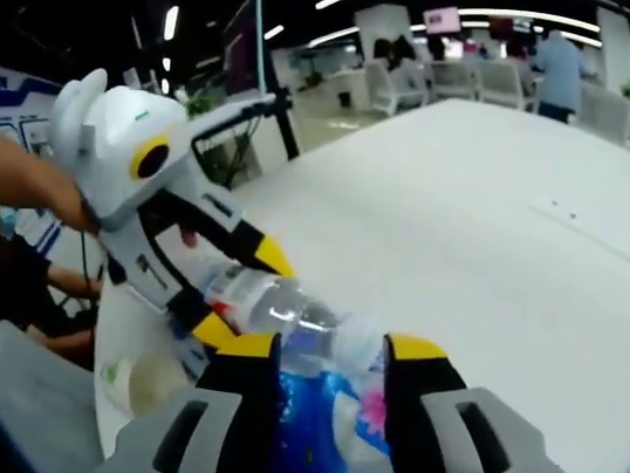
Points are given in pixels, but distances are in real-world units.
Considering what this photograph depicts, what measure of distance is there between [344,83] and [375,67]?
87.68 inches

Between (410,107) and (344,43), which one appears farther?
(344,43)

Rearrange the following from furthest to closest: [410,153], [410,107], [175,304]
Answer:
[410,107] > [410,153] > [175,304]

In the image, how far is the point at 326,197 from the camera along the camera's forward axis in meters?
0.361

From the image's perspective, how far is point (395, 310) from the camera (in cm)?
19.1

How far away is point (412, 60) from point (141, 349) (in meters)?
2.707

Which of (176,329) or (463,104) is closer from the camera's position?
(176,329)

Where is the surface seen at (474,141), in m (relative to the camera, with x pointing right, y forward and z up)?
(0.326, 0.403, 0.193)

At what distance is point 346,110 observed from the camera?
4.082 meters

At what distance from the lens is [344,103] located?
4070 millimetres

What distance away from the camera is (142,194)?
12.4 cm

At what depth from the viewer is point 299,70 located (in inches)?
168.49

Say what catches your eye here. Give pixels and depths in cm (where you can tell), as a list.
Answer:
- bottle [276,304]: 14.6 cm
- round white table [504,232]: 21.4 cm
- white cup [141,379]: 12.4 cm
- packet [316,409]

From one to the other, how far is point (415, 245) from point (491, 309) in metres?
0.105

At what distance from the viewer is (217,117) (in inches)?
17.87

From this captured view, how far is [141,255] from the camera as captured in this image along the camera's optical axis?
0.429ft

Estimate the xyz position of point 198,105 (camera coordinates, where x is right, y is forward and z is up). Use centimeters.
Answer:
(-128.4, 220.0, 139.1)

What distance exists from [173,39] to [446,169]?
5.052 m
